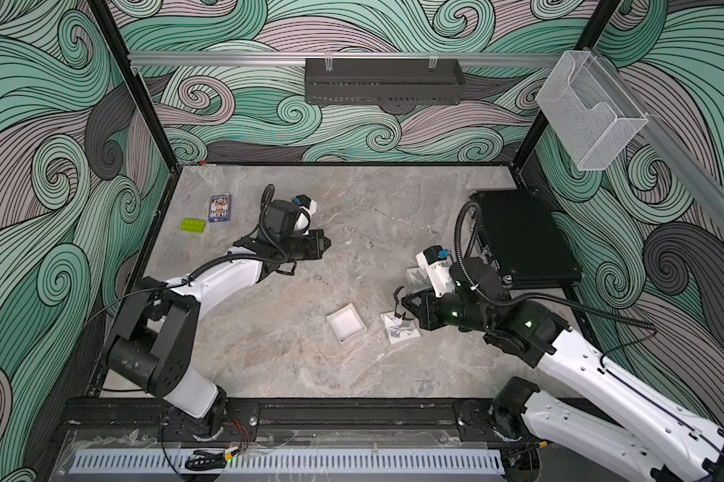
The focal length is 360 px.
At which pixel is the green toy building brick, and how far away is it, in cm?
(187, 225), 105.4 cm
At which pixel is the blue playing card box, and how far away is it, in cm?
(219, 204), 110.5 cm
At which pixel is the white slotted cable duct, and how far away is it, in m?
(160, 461), 0.710 m
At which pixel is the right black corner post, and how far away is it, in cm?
(528, 142), 118.8 cm
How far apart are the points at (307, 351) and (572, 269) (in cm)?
68.6
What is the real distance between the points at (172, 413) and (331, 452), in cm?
33.8
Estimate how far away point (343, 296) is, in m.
0.932
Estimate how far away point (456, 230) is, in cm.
57.3
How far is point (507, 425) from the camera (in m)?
0.647
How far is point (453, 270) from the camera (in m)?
0.596
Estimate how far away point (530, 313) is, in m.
0.539
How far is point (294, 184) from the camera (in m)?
1.195
